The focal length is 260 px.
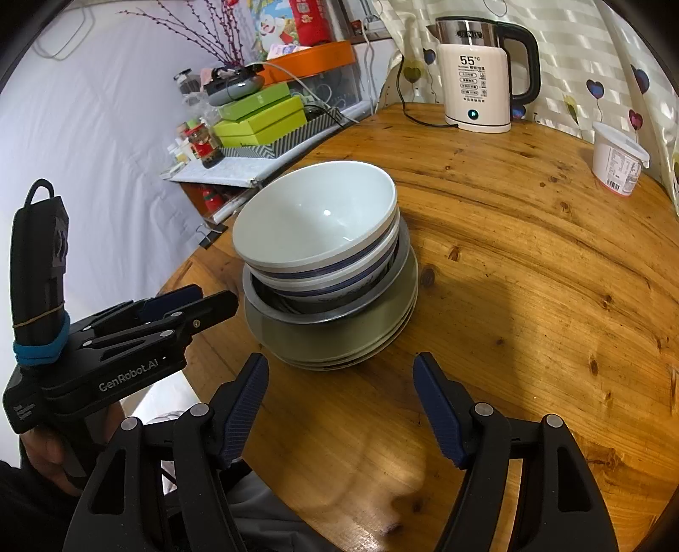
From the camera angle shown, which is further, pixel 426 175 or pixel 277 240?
pixel 426 175

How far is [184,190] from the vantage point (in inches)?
37.18

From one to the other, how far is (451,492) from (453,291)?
6.26 inches

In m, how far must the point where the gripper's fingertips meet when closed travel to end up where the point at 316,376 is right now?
0.08

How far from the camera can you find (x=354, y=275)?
14.3 centimetres

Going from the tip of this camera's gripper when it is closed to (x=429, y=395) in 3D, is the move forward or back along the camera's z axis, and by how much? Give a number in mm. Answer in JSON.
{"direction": "back", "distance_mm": 37}

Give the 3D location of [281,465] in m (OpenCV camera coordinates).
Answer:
(-0.043, 0.132, 0.159)

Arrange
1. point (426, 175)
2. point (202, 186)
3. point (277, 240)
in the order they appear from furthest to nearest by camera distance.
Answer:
point (202, 186) > point (426, 175) > point (277, 240)

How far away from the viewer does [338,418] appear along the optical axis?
173 millimetres

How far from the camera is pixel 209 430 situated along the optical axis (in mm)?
67

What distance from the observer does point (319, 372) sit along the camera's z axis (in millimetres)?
199

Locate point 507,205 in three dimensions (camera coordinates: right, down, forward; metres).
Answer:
(0.197, -0.097, 0.249)

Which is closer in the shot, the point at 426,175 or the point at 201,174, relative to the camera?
the point at 426,175

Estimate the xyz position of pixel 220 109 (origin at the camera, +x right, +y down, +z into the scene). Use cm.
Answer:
(-31.2, -47.1, 51.7)

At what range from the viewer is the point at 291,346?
179mm

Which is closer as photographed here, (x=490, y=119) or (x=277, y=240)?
(x=277, y=240)

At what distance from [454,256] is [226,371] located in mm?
241

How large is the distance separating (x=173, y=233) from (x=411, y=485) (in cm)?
123.0

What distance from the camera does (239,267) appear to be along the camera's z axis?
30.6cm

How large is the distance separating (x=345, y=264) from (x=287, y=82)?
643mm

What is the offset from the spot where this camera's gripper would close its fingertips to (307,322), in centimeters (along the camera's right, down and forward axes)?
(-2.0, -1.6, 2.5)

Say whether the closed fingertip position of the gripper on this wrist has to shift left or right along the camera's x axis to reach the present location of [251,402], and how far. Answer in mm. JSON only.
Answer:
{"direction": "left", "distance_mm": 34}

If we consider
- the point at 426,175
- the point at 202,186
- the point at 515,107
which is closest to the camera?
the point at 426,175

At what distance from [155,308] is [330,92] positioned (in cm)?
70.3

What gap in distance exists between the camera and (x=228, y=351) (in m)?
0.23

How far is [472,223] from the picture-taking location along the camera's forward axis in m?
0.25

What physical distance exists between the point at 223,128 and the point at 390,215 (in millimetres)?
659
